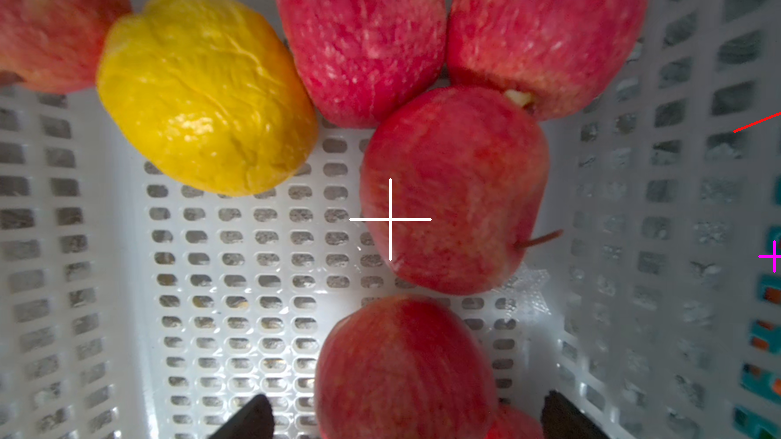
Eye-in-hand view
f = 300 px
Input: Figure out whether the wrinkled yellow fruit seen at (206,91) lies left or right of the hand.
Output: Pretty sure it's left.
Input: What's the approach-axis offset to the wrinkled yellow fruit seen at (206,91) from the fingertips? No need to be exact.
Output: I'd say 1 in.
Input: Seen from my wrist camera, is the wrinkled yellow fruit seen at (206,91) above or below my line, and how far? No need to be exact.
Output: 3 in up.
